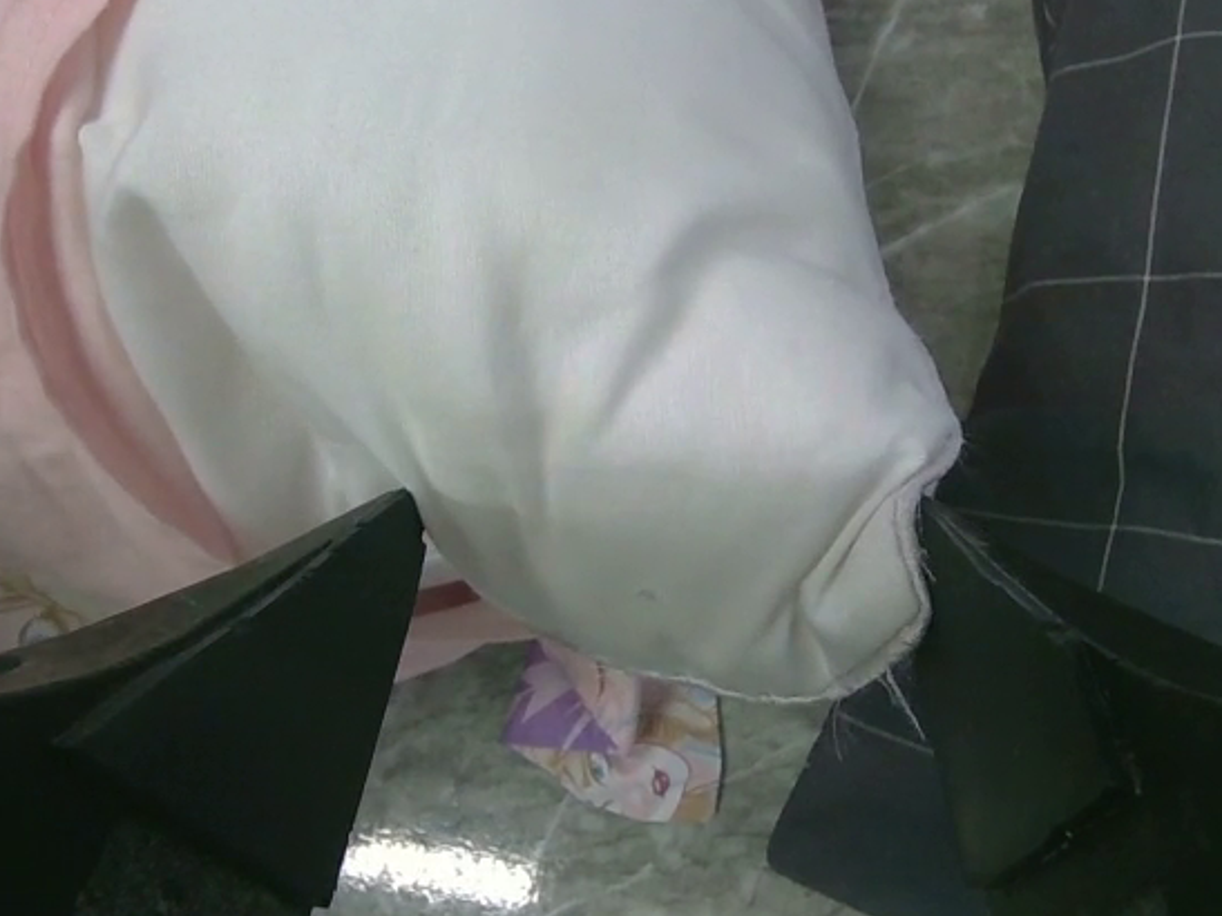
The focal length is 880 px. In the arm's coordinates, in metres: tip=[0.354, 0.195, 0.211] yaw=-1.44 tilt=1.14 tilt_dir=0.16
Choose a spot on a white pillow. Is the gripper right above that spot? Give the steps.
White pillow: pixel (476, 204)
Where the gripper would land: (654, 515)
Gap right in the picture ≈ -0.027 m
Gap up in the picture ≈ 0.047 m
Picture right, in the arm's axes = (cos(yaw), sin(yaw)) = (cos(-1.44), sin(-1.44)) = (0.130, -0.991)
Picture up, in the arm's axes = (-sin(yaw), cos(yaw)) = (0.991, 0.130)
Move = gap right × picture right + gap up × picture up = -0.027 × (0.130, -0.991) + 0.047 × (0.991, 0.130) = (0.043, 0.033) m
New position = tip + move = (0.354, 0.195) + (0.043, 0.033) = (0.397, 0.228) m
Distance to move = √(0.043² + 0.033²) = 0.054 m
Lined up (within 0.02 m)? 0.054 ≥ 0.02, so no
